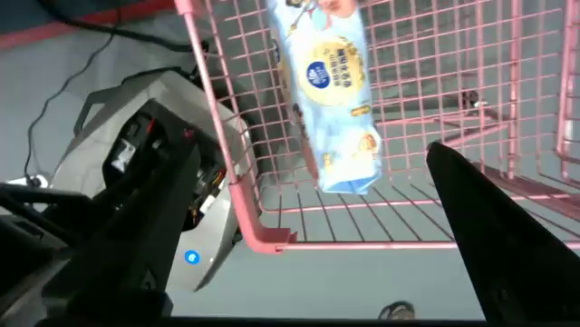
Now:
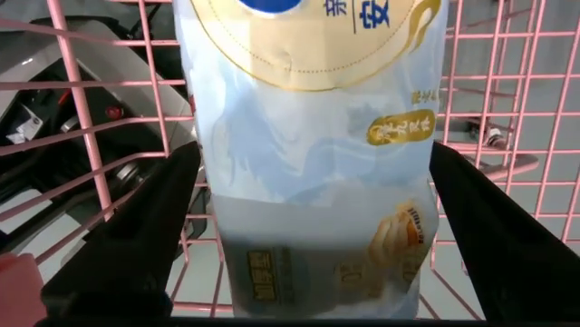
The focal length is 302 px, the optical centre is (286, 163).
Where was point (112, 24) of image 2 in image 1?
[179, 70]
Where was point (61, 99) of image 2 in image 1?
[148, 128]
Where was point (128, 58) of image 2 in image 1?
[192, 91]
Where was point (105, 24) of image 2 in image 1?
[176, 71]
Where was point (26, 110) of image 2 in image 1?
[124, 142]
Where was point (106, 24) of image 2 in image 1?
[177, 72]
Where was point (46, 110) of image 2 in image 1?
[137, 139]
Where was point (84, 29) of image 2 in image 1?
[163, 77]
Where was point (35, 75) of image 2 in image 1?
[131, 115]
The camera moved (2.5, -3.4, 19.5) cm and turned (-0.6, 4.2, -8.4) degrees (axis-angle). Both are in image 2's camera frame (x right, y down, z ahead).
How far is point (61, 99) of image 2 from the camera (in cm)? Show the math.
Match in image 1: (148, 128)
Lens distortion: small
Corrected for the turn = (148, 128) rotated by (0.6, -4.2, 8.4) degrees = (127, 101)
Parallax in x = 127 - 61 = 66 px
Pixels from centre = 127 - 286 = -159 px
Depth = (focal length · move right - pixels from centre · move ahead) / parallax = (302 · 2.5 - (-159) · 19.5) / 66 = (755 - (-3100.5)) / 66 = 3855.5 / 66 = 58.4 cm
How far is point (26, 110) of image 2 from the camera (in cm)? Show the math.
Match in image 1: (124, 142)
Lens distortion: small
Corrected for the turn = (124, 142) rotated by (0.6, -4.2, 8.4) degrees = (99, 112)
Parallax in x = 99 - 26 = 73 px
Pixels from centre = 99 - 286 = -187 px
Depth = (focal length · move right - pixels from centre · move ahead) / parallax = (302 · 2.5 - (-187) · 19.5) / 73 = (755 - (-3646.5)) / 73 = 4401.5 / 73 = 60.3 cm
